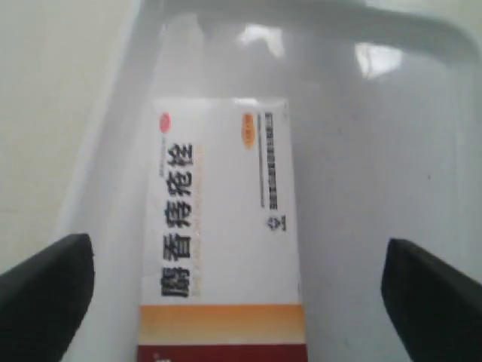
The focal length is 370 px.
Along the approach axis only, how far from the fingertips to the white tray at pixel (376, 151)? Roughly is fine.
approx. 8 centimeters
The gripper must shift which way to line up with the white tray at pixel (376, 151), left or right?
right
Would the jaws have to travel up or down in the wrist-cam image to be aimed directly at the white tray at pixel (376, 151)?
up
